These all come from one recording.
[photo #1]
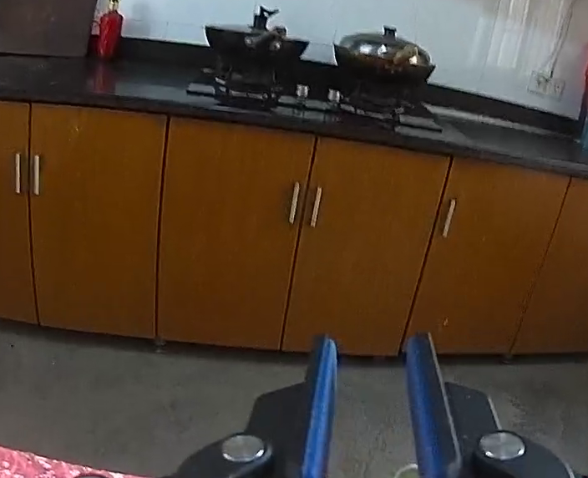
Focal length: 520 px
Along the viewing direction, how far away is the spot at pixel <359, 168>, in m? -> 1.32 m
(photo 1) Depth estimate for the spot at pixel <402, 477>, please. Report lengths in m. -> 0.27 m
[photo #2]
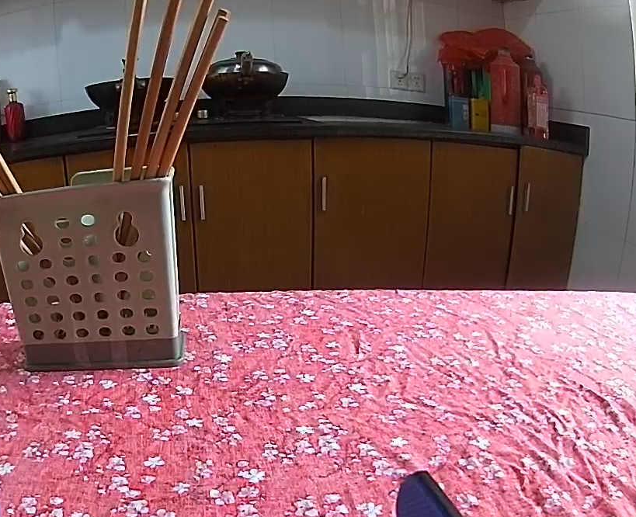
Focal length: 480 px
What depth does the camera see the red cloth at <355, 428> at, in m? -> 0.29 m
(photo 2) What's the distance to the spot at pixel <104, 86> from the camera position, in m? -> 1.41 m
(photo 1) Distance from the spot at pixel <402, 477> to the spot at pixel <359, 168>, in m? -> 1.10 m
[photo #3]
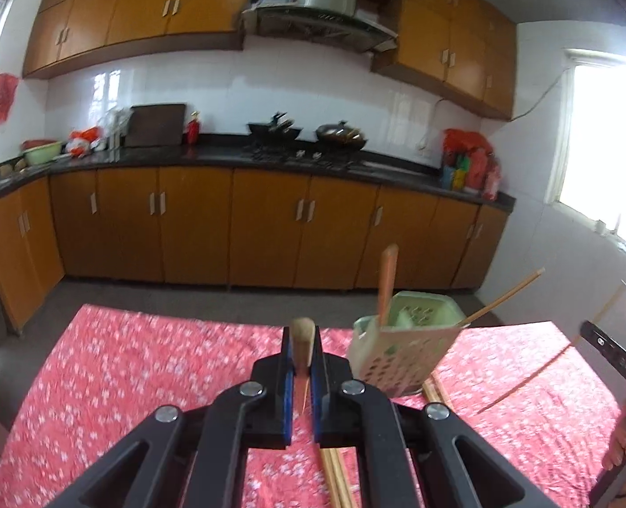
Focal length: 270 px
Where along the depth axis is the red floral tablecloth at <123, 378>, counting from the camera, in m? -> 0.28 m
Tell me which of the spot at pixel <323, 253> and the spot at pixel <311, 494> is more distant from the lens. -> the spot at pixel <323, 253>
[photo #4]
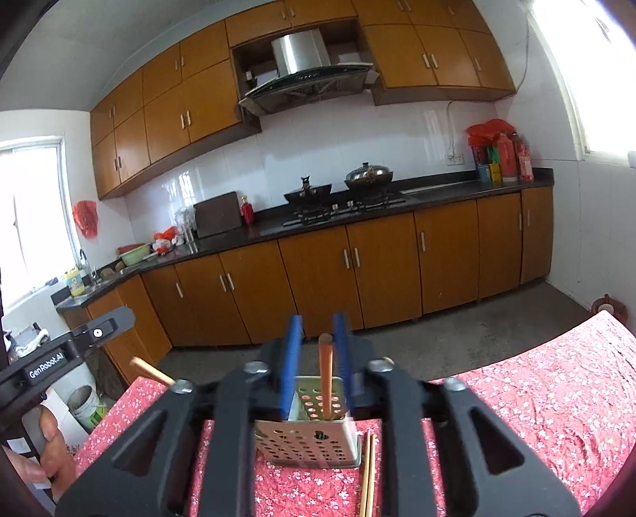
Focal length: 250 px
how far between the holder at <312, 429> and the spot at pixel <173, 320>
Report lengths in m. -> 1.78 m
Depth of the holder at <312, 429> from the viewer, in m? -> 0.20 m
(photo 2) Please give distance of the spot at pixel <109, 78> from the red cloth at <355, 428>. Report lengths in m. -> 1.88 m
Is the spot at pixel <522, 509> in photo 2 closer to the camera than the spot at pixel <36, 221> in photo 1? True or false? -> true
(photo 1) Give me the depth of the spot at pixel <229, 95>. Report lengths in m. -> 1.33 m
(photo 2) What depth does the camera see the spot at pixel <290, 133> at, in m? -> 1.44 m
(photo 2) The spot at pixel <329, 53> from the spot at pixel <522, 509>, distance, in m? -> 2.00 m
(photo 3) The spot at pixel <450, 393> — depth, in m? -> 0.36 m
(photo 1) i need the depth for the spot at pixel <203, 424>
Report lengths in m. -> 1.29 m
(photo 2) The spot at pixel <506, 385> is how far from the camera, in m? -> 0.35 m
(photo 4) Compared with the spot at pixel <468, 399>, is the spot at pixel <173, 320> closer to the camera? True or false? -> false
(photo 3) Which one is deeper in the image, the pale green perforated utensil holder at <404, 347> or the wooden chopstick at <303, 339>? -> the pale green perforated utensil holder
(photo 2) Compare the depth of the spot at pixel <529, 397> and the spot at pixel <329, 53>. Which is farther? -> the spot at pixel <329, 53>
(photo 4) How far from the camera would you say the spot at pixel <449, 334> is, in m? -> 1.26 m
